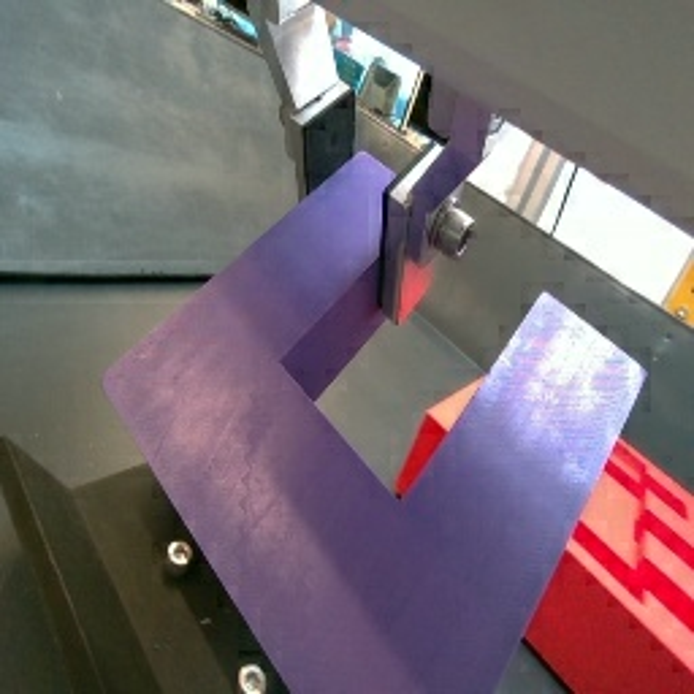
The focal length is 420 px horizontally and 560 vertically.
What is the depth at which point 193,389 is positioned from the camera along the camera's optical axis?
14.2cm

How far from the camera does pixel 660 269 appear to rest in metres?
0.554

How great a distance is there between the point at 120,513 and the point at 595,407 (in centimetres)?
19.1

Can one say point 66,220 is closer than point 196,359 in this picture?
No

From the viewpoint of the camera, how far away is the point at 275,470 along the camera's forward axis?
13.0 cm

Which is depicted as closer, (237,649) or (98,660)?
(98,660)

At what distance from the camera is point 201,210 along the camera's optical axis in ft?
1.276

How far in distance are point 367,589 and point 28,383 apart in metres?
0.204

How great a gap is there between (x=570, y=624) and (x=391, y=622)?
0.562 ft

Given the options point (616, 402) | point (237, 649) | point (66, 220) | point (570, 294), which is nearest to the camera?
point (616, 402)

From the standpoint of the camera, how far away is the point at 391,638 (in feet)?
0.363

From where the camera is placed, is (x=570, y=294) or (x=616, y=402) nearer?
(x=616, y=402)

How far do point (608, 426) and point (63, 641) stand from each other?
17.0 cm

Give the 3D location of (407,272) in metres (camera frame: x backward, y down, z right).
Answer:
(-0.171, -0.022, 0.028)

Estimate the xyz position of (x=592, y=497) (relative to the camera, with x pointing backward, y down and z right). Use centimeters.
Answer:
(-31.0, 8.4, 18.7)

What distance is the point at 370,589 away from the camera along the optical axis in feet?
0.379

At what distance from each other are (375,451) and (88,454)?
0.188 metres

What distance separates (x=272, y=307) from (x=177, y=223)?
249 millimetres

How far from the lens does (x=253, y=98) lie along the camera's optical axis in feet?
1.548

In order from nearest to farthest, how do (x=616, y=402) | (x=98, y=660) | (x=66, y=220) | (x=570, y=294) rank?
(x=98, y=660) < (x=616, y=402) < (x=66, y=220) < (x=570, y=294)

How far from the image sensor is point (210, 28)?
0.438 metres

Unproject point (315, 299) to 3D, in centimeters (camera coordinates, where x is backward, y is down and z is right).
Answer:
(-15.9, -1.3, -0.9)

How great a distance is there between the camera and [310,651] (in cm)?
11.0
